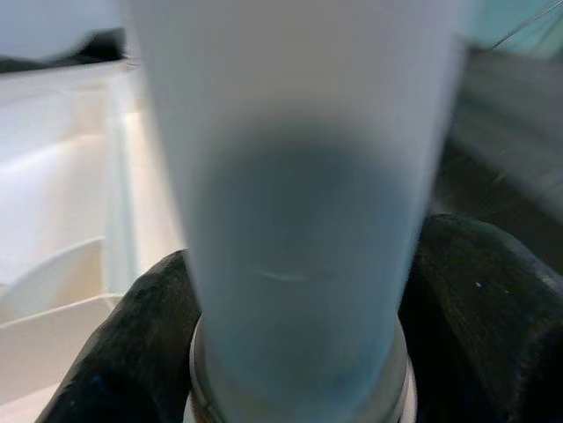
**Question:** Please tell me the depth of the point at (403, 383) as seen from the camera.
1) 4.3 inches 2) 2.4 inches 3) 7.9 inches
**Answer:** 2

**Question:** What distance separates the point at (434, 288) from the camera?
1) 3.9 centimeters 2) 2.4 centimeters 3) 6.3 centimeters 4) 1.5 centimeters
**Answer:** 3

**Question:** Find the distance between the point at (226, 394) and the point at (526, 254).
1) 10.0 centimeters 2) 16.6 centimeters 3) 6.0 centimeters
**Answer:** 3

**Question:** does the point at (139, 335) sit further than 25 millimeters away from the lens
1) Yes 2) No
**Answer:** 1

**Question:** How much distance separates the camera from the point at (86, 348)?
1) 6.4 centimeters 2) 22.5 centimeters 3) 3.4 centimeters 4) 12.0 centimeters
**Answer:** 1

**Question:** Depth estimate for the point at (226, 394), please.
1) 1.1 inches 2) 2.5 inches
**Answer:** 2

